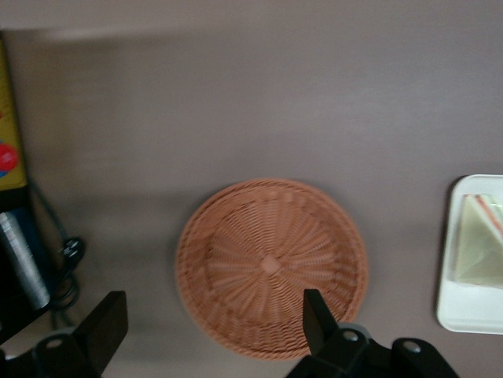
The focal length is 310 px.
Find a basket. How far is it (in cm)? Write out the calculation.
Location: (269, 239)
Edge pixels: (197, 321), (343, 212)
Apparent size = √((343 - 197)² + (321 - 212)²) = 182 px
Physical size ≈ 29.1 cm
Distance from the camera = focal length × physical size / apparent size = 310 × 29.1 / 182 = 49.6 cm
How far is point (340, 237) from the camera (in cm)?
47.7
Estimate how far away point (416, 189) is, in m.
0.490
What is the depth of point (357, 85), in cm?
47.2
